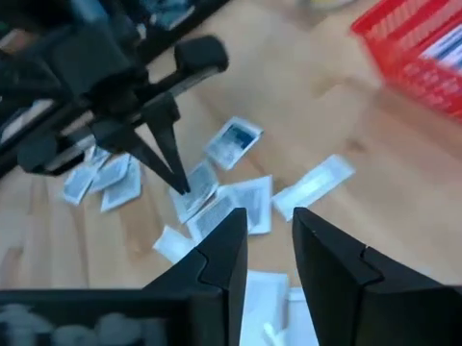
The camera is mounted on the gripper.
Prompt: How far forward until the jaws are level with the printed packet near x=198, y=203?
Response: Roughly 15.5 cm ahead of the tips.

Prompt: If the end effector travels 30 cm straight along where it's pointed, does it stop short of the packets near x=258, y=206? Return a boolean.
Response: false

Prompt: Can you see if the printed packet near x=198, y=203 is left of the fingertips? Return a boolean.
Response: true

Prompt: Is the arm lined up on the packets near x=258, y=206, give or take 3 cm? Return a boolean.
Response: false

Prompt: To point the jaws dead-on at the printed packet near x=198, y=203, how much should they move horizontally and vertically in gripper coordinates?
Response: Shift 5.4 cm left and 6.7 cm down.

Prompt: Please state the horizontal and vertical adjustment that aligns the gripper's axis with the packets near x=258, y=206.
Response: Go 0.2 cm left and 5.5 cm down.

